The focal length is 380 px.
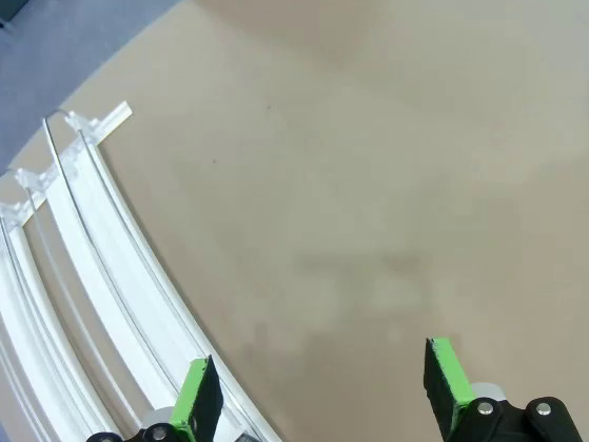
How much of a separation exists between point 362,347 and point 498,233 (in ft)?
0.386

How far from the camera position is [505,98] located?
0.798 ft

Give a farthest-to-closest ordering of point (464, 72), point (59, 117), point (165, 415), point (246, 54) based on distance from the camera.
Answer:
point (59, 117)
point (246, 54)
point (464, 72)
point (165, 415)

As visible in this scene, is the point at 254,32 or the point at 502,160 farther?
the point at 254,32

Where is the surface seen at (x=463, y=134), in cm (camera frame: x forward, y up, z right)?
(24.4, 6.2, 11.7)

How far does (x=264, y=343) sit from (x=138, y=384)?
105 millimetres

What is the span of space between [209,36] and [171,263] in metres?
0.191

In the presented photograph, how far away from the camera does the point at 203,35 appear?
297 mm

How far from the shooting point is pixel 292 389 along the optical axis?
9.14 inches

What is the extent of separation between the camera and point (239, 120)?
27.4 cm

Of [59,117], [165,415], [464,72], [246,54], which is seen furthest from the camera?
[59,117]

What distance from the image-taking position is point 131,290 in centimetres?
26.1

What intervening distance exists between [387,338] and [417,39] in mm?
222

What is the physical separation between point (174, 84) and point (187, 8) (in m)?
0.086

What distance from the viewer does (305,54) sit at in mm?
276

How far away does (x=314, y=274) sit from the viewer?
24.4cm

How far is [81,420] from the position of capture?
249 millimetres

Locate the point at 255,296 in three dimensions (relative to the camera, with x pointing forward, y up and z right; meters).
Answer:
(0.248, -0.050, -0.026)

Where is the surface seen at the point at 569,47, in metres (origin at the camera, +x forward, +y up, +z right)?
(0.241, 0.153, 0.230)

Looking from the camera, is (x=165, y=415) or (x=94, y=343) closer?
(x=165, y=415)

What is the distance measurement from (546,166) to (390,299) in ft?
0.489

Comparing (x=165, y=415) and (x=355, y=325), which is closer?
(x=165, y=415)

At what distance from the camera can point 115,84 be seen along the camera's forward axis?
0.305 m
